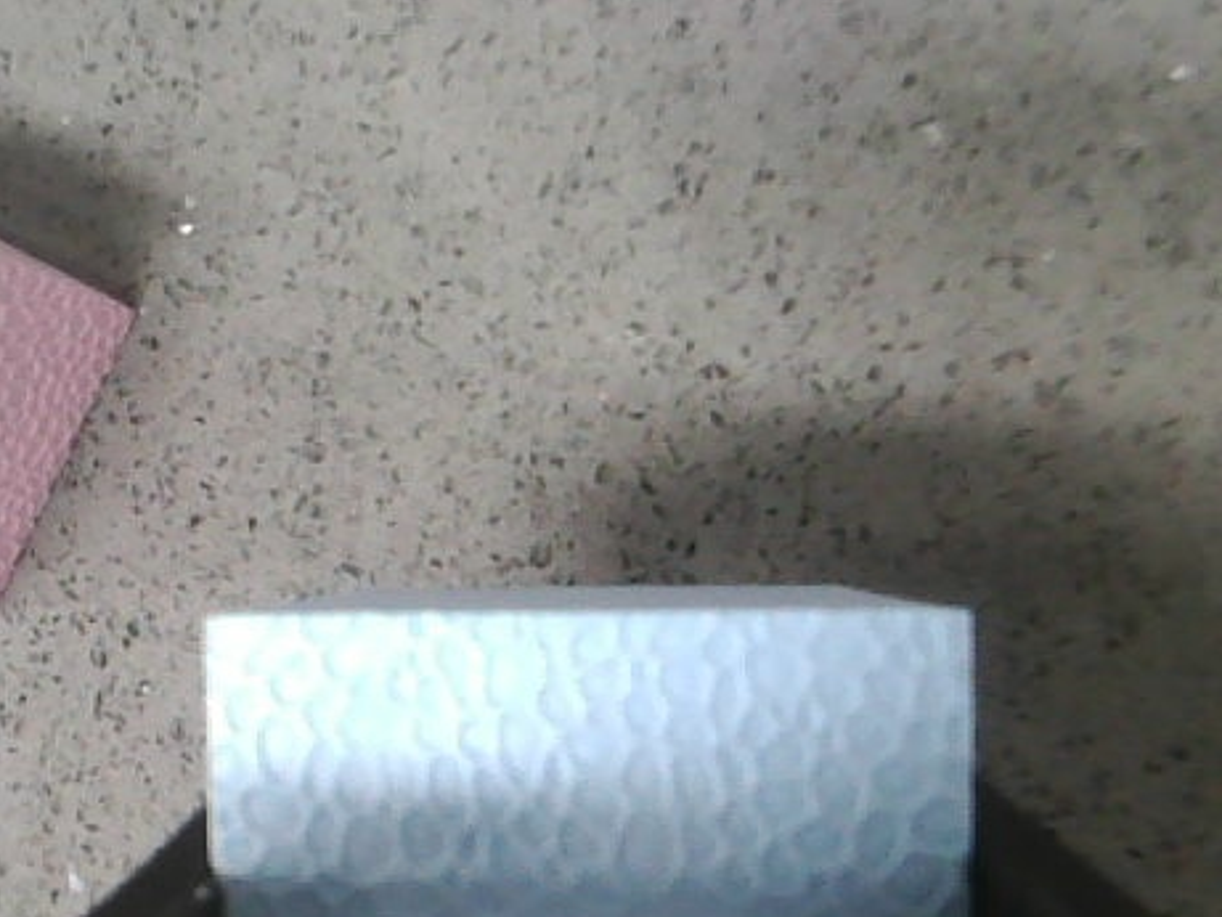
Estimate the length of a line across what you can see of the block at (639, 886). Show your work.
True size ≈ 5.6 cm
Edge pixels: (218, 886), (971, 886)
Apparent size = 971 − 218 = 753 px
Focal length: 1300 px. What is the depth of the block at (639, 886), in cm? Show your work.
Distance from the camera = focal length × true size / apparent size = 1300 × 5.6 / 753 = 9.7 cm
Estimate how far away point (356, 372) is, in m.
0.218
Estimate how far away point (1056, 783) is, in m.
0.188
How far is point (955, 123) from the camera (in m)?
0.200
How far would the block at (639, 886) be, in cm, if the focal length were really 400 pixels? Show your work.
Distance from the camera = focal length × true size / apparent size = 400 × 5.6 / 753 = 3.0 cm
